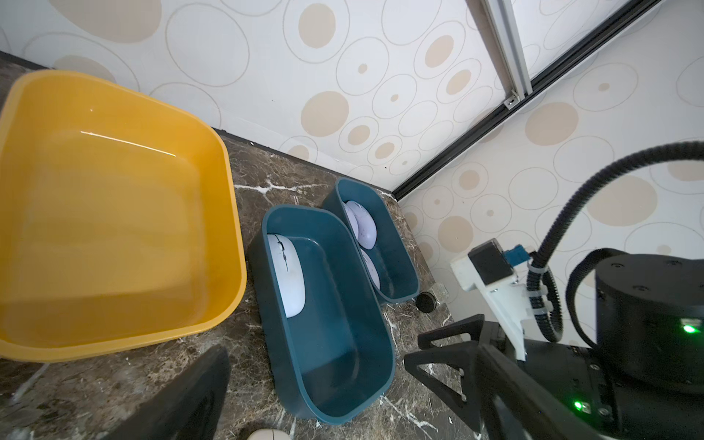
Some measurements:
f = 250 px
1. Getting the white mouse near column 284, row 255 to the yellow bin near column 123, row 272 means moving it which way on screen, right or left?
left
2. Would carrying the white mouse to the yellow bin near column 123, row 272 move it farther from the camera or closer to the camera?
closer
